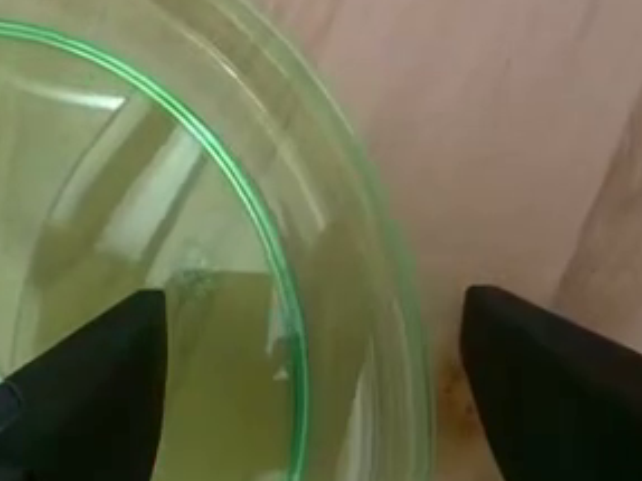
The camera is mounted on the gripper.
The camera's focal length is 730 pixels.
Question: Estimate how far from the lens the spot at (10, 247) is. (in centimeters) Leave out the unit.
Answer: 11.8

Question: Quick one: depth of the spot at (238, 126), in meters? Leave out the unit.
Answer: 0.114

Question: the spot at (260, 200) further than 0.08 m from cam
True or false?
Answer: True.

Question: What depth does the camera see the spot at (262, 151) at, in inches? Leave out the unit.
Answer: 4.5

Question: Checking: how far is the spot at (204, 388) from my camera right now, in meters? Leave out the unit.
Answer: 0.117

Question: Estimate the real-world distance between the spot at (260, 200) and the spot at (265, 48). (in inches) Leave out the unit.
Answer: 1.0

